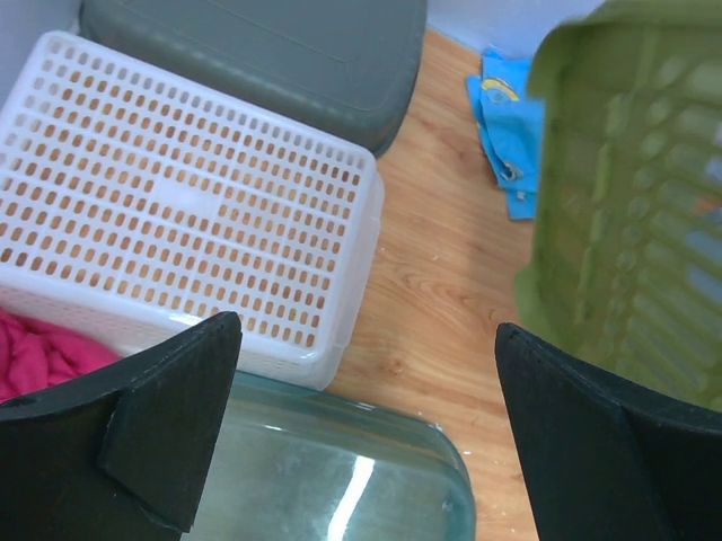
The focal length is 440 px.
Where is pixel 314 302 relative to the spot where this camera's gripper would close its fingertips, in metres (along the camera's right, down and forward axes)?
(-0.042, 0.004, 0.203)

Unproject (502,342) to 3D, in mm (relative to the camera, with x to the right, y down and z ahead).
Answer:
(44, 22, 143)

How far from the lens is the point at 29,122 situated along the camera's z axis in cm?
31.3

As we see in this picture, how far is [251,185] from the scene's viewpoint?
35.3cm

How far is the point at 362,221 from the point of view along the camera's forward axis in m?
0.388

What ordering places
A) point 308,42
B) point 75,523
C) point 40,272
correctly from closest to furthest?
point 75,523
point 40,272
point 308,42

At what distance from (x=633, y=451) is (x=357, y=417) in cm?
37.1

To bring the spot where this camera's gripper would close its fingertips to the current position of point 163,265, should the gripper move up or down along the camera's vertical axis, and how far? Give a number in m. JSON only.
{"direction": "up", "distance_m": 0.025}

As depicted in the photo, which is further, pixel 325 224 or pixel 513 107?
pixel 513 107

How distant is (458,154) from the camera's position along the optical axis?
551mm

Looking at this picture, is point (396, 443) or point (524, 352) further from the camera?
point (396, 443)

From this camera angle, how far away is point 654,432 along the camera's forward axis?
0.217ft

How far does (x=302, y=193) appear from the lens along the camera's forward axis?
1.196ft

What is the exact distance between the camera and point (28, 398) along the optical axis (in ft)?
0.255

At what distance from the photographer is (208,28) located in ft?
1.392

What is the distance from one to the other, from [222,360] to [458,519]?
329mm

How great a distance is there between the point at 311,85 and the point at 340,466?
367mm

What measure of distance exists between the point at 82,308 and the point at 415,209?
1.137 feet

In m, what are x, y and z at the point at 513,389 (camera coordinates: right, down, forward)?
(0.043, 0.034, 0.130)

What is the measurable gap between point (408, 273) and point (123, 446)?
430 mm

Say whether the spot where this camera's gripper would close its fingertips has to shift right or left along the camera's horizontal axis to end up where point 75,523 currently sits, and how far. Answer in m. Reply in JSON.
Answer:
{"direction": "left", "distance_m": 0.048}

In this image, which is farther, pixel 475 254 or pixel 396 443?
pixel 475 254

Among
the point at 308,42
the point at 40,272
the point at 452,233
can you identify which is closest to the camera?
the point at 40,272

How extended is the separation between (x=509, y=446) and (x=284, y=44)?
49.8 centimetres

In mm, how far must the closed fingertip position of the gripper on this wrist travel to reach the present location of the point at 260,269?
213

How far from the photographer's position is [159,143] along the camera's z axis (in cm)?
33.7

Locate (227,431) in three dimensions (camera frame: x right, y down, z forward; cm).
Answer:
(-11.8, 13.1, 36.7)
